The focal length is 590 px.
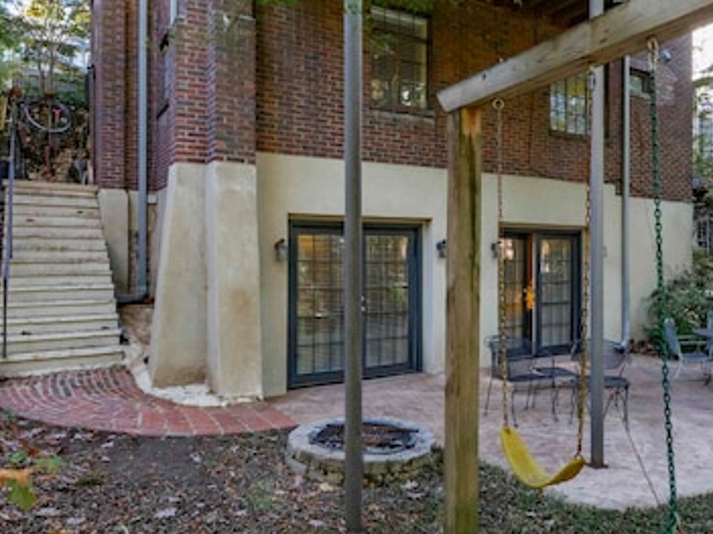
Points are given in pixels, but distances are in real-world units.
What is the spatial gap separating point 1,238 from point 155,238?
3101mm

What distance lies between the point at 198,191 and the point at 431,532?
15.4 ft

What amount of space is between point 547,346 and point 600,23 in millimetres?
7322

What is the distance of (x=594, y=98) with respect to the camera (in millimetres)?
4555

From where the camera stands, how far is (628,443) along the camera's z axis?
4.90 meters

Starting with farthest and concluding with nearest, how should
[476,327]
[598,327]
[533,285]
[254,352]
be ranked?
[533,285] → [254,352] → [598,327] → [476,327]

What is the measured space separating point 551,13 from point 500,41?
1.06 metres

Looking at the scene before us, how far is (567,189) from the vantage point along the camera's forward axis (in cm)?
905

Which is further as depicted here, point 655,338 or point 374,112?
point 655,338

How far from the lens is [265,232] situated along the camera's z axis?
22.7 feet

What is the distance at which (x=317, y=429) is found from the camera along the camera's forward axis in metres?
4.86

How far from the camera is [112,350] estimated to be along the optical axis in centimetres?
747

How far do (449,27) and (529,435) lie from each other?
5.69 m

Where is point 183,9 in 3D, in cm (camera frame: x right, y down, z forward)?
(-195, -296, 699)

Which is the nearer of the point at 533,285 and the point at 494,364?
the point at 494,364

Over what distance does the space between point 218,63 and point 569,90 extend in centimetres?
585

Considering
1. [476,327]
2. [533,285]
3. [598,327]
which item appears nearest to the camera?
[476,327]

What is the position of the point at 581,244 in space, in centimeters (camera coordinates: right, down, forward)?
(371, -36, 940)

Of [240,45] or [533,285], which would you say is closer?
[240,45]

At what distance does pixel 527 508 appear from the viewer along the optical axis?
3.70m

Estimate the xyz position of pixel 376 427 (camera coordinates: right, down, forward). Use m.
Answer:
(0.19, 1.36, 5.00)

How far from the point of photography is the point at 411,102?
312 inches

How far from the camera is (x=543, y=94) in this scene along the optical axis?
901 centimetres
